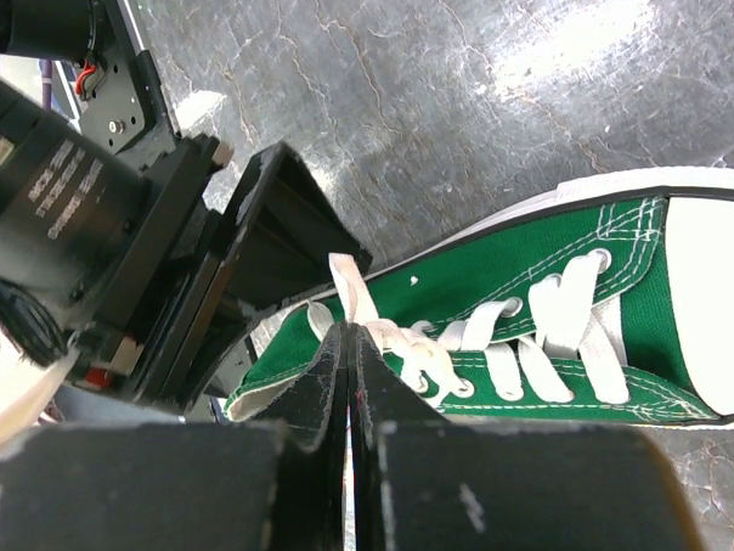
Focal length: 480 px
Nearer to camera: the surface at [592, 223], or the surface at [360, 135]? Reply in plain English.
The surface at [592, 223] is closer.
How far back from the surface at [7, 284] is the surface at [467, 44] along the optical axis? Reply in plain English.
3 in behind.
Estimate how far from the lens the surface at [703, 284] is. Reply in plain English.
It's roughly 6 in from the lens.
the camera and the surface at [591, 243] less than 9 in apart? (Y/N)
Y
What's the camera's distance to the surface at [193, 259]? Reply in plain English.
About 6 in from the camera.
I'm wondering how far the surface at [7, 284] is from the surface at [703, 284]. Reply in plain English.
My estimate is 8 in.
How much distance lies between the surface at [592, 223] and the surface at [193, 259], point to point? Reply in plain English.
Around 5 in, point to point.
